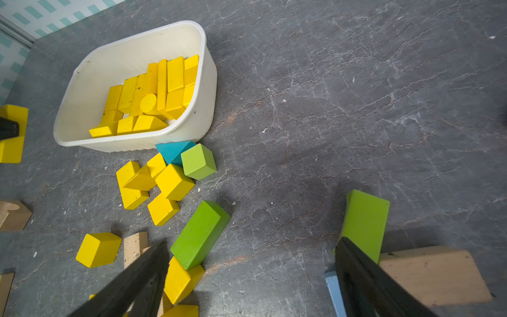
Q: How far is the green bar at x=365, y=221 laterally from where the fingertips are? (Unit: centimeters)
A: 9.7 cm to the right.
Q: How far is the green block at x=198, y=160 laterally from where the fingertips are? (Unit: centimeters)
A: 6.3 cm to the left.
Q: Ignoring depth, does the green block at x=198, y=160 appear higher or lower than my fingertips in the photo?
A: Higher.
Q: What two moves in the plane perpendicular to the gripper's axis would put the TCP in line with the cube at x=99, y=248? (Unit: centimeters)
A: 18.7 cm to the left; 10.9 cm down.
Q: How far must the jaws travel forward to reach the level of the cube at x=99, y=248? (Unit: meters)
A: Roughly 0.084 m.
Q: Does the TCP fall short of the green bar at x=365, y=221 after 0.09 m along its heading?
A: Nope.
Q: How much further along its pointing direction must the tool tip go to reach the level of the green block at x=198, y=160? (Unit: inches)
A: Roughly 5.0 in.
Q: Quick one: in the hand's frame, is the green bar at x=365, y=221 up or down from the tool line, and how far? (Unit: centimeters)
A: 2.7 cm down.
